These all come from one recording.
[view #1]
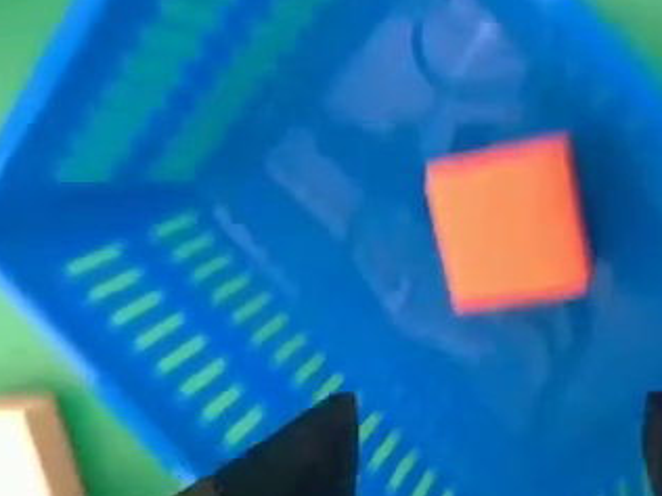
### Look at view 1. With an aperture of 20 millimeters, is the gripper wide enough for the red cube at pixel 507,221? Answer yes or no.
no

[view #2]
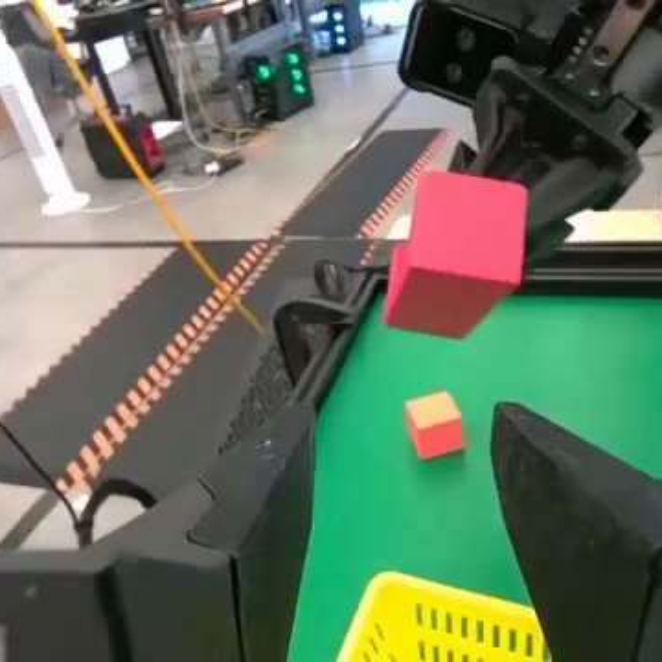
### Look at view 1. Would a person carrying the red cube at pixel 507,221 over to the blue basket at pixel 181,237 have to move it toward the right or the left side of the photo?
left

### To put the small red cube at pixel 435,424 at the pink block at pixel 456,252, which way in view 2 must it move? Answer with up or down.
up

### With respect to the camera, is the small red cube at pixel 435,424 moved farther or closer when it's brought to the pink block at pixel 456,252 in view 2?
closer

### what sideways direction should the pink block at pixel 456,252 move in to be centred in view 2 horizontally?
left

